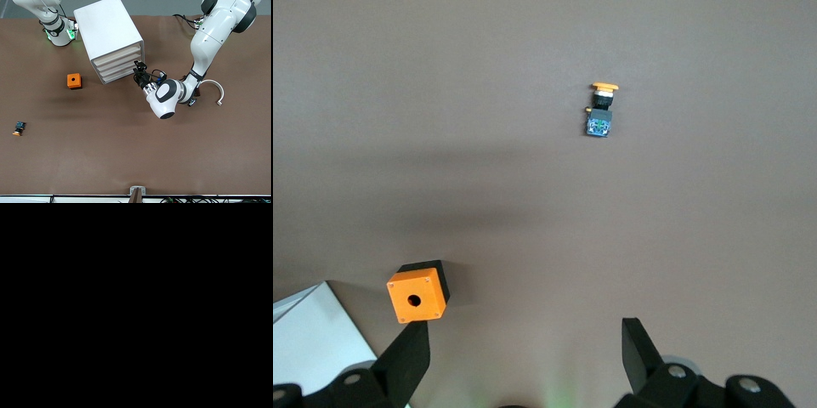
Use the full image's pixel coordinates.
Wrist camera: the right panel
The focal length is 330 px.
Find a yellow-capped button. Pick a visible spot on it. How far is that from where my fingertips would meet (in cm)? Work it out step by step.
Where the fingertips would meet: pixel (525, 325), depth ≈ 16.4 cm
Yellow-capped button: pixel (600, 111), depth ≈ 48.9 cm
Ahead = object depth - fingertip depth = 48.9 - 16.4 = 32.5 cm
Right of the fingertips ≈ 9.1 cm
Down from the fingertips ≈ -19.9 cm
Total distance = sqrt(ahead^2 + right^2 + down^2) = sqrt(32.5^2 + 9.1^2 + (-19.9)^2) = 39.2 cm
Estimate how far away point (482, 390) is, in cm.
66.1
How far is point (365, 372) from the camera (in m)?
0.105
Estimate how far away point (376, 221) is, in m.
0.555
